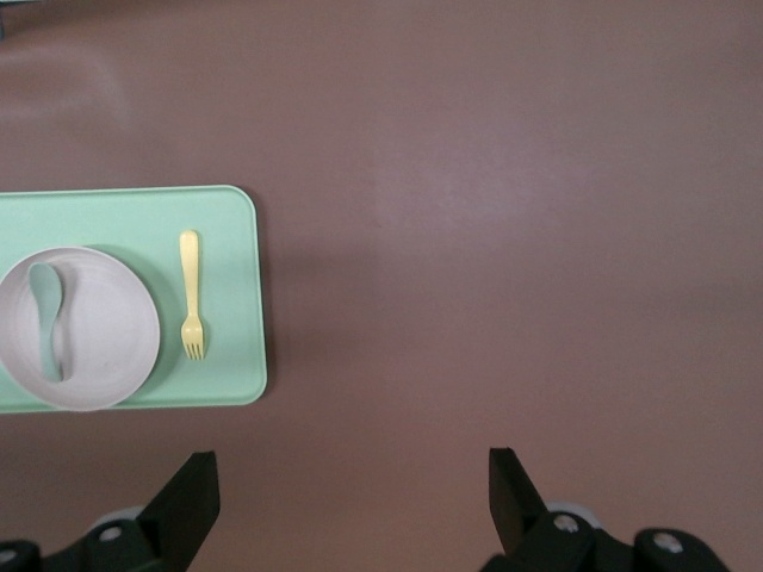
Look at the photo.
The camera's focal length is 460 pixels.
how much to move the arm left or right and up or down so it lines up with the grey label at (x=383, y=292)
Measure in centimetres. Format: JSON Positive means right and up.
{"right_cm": null, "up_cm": null}

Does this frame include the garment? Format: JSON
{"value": false}

